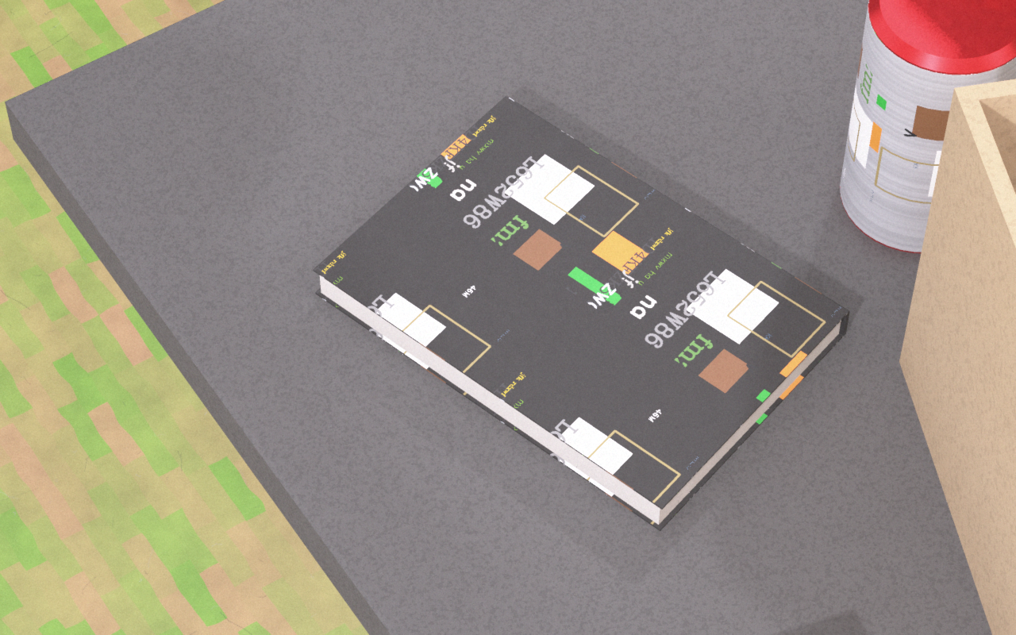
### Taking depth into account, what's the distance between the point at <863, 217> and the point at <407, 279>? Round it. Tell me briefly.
20 cm

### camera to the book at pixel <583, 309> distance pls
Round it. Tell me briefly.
Approximately 110 cm.

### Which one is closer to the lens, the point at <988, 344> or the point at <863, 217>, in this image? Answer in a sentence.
The point at <988, 344> is closest.

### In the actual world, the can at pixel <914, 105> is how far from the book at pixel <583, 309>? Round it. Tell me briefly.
Best guess: 16 cm.

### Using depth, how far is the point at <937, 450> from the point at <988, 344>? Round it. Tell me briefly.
Estimated: 10 cm.

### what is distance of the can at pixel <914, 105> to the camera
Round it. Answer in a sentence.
It's 106 cm away.

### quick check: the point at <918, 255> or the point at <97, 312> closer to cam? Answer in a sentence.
The point at <918, 255> is closer.

